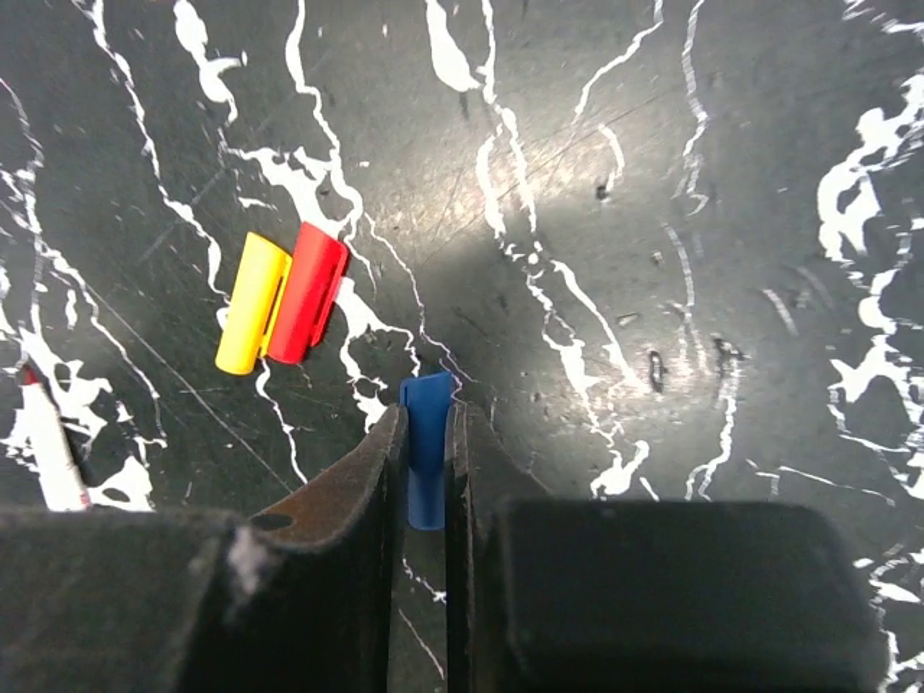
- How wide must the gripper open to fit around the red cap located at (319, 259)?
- about 1.5 cm
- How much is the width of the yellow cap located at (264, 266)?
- about 1.3 cm
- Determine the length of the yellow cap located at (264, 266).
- about 4.1 cm
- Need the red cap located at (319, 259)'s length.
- about 4.0 cm
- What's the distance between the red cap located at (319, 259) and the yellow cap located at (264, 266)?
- about 1.7 cm
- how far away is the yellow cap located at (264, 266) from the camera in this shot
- about 16.6 cm
